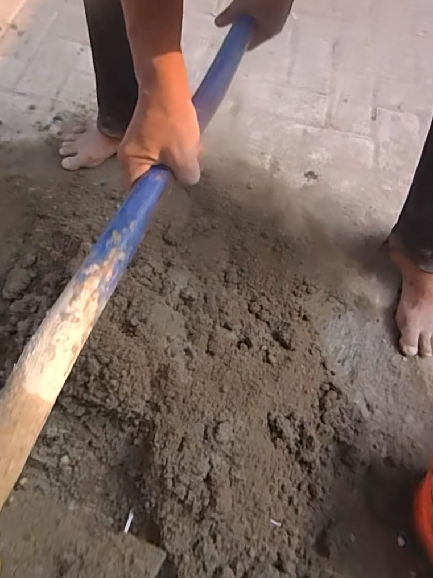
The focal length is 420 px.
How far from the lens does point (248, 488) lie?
0.586 meters

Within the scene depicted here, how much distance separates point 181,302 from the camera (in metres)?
0.647

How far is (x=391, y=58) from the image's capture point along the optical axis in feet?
3.437

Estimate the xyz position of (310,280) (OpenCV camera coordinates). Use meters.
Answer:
(0.171, -0.021, 0.797)

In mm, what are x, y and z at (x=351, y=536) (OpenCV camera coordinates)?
(179, 329, 640)

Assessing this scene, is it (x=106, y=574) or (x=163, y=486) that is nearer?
(x=106, y=574)

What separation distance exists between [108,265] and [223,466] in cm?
34.6

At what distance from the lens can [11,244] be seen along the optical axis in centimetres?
75.4

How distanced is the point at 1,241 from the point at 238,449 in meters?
0.550

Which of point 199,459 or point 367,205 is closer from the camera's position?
point 199,459

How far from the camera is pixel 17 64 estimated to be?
0.930m

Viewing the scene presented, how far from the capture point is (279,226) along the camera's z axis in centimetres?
83.3

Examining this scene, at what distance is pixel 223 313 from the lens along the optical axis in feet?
2.186

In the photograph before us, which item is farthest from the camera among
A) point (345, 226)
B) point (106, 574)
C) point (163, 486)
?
point (345, 226)

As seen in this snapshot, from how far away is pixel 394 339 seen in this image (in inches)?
30.56

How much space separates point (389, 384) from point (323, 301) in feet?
0.545

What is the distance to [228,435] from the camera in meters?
0.571

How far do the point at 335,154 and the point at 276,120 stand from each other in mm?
155

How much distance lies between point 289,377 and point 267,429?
9.1 cm

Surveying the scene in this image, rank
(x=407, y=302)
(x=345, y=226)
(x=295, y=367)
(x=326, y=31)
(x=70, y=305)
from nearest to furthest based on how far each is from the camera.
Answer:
(x=70, y=305)
(x=295, y=367)
(x=407, y=302)
(x=345, y=226)
(x=326, y=31)

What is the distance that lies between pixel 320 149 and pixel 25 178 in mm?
633

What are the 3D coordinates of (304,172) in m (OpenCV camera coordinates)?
(0.186, -0.251, 0.893)

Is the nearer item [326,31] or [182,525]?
[182,525]
